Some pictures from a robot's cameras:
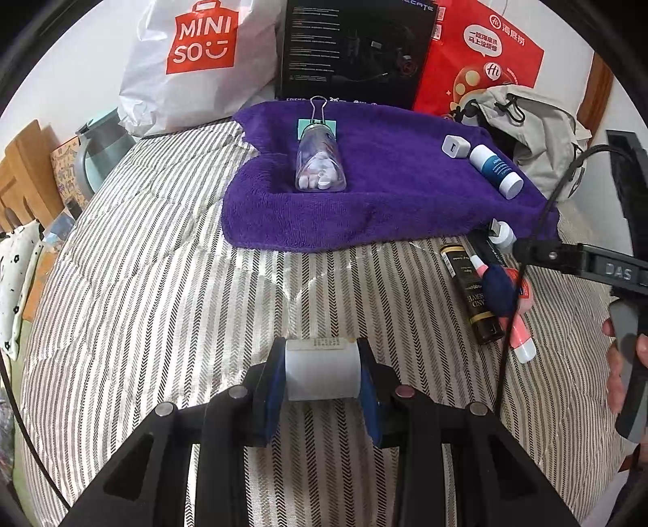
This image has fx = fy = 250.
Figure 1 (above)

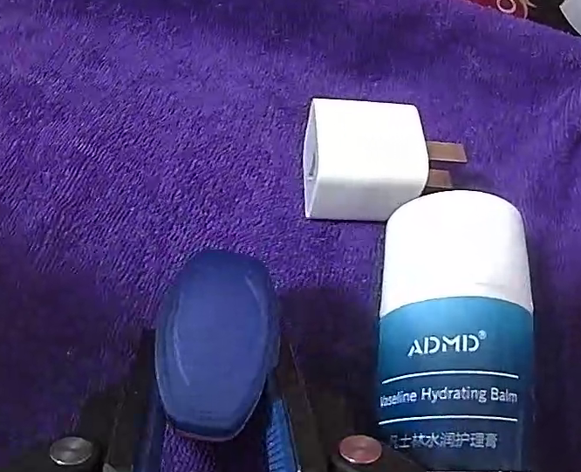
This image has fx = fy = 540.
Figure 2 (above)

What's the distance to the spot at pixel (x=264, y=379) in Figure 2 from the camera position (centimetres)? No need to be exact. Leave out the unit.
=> 10
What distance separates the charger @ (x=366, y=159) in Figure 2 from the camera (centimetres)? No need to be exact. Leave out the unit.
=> 13
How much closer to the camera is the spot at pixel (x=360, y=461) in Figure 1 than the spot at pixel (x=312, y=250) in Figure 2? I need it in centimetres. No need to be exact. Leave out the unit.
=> 5
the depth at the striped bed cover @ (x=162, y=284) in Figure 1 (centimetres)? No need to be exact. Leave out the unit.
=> 14
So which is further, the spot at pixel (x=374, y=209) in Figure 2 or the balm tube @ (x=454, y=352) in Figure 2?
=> spot at pixel (x=374, y=209) in Figure 2
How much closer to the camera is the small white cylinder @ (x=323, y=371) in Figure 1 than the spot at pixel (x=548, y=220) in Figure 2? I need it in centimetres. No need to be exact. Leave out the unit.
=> 5
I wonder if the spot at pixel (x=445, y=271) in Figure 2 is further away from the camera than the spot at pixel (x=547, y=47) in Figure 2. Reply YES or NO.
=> NO
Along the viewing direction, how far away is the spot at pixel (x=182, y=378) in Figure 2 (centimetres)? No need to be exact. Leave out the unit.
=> 9
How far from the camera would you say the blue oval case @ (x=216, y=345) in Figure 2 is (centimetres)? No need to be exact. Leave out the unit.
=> 10
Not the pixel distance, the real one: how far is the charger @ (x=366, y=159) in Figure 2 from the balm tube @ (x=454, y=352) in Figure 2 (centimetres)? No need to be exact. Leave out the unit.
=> 5
